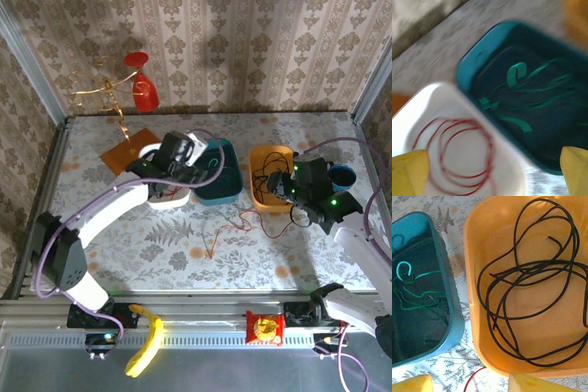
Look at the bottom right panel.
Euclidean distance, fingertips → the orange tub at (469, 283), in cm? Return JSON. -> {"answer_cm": 18.4}
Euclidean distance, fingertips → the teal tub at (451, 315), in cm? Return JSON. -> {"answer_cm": 17.4}
